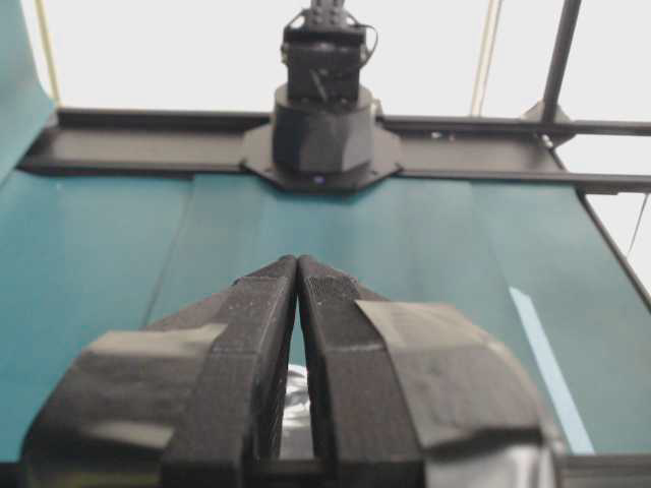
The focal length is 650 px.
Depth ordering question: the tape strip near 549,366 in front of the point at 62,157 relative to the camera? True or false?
True
